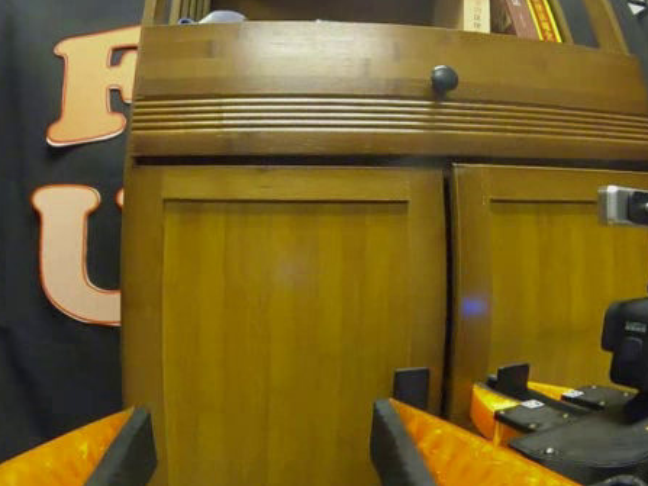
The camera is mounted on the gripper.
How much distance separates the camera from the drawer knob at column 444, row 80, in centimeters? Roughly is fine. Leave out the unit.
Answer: 38
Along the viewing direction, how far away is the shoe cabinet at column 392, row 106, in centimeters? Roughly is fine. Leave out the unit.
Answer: 39
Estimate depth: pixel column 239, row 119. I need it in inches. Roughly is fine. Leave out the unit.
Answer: 15
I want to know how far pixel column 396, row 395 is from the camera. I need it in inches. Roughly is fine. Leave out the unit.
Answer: 14
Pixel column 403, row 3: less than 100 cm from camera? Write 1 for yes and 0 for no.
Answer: 1
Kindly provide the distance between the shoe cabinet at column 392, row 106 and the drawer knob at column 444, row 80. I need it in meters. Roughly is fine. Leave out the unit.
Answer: 0.06
